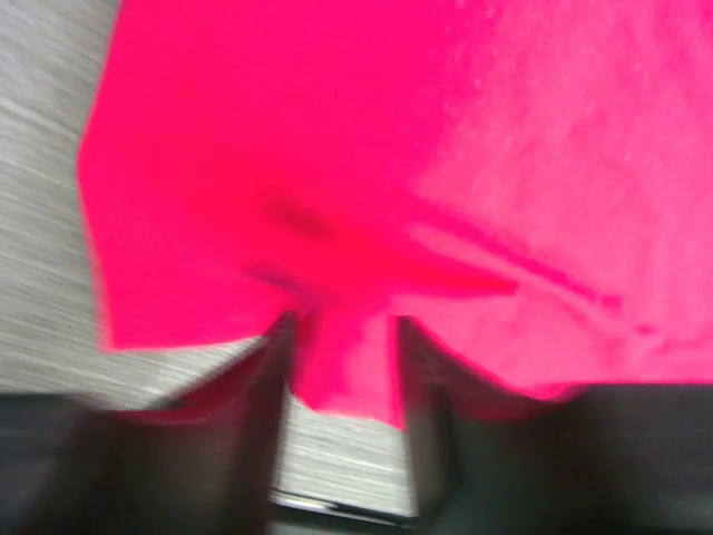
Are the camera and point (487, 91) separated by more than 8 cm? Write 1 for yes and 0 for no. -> 1
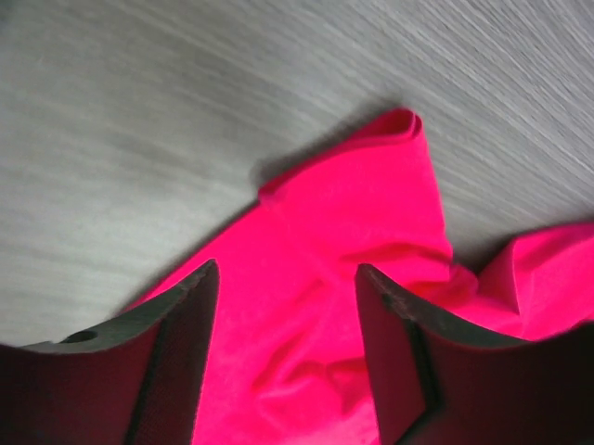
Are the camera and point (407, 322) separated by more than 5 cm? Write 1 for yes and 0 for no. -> 1
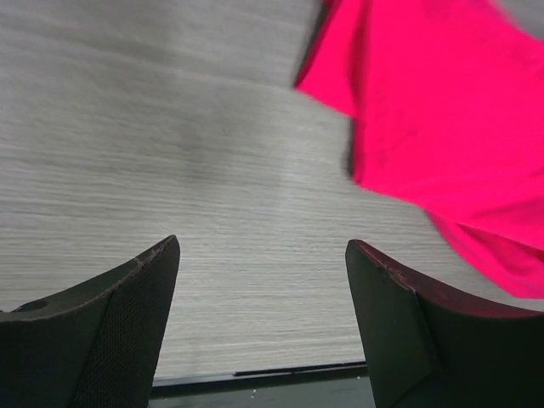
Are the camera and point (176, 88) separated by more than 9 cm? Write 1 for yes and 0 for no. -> 1
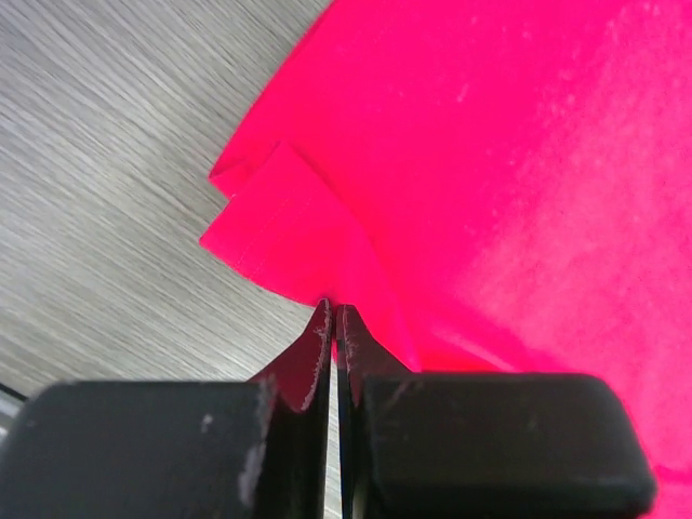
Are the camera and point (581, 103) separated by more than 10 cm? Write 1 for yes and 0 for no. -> 1
